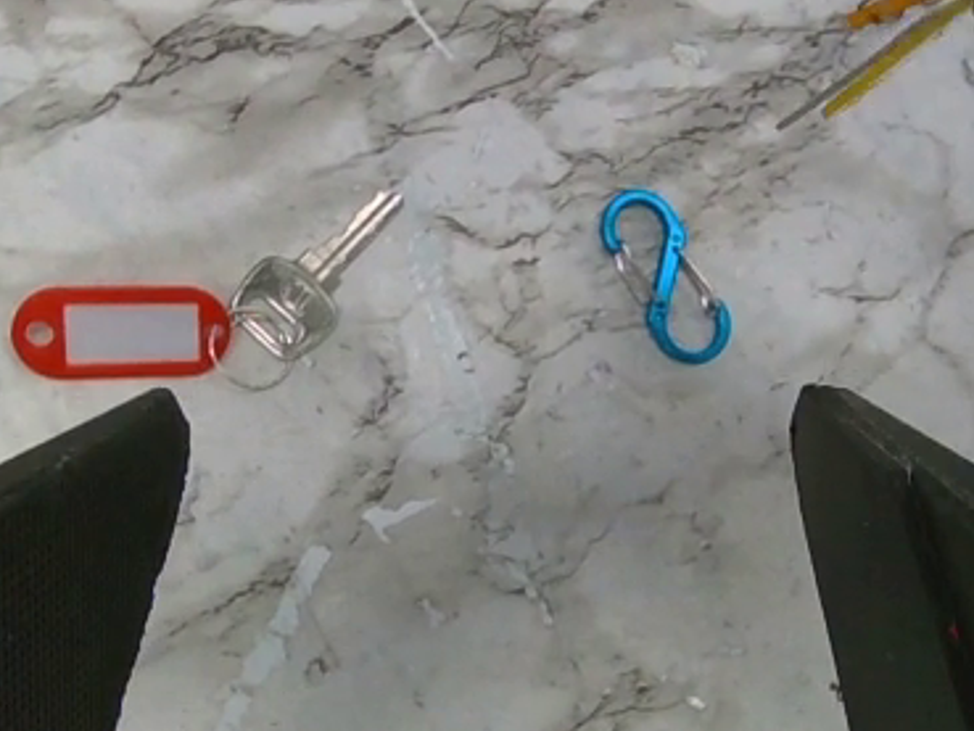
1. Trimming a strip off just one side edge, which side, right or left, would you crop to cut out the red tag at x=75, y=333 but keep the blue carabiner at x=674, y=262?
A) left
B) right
A
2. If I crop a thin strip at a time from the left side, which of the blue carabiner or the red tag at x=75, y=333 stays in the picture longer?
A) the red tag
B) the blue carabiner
B
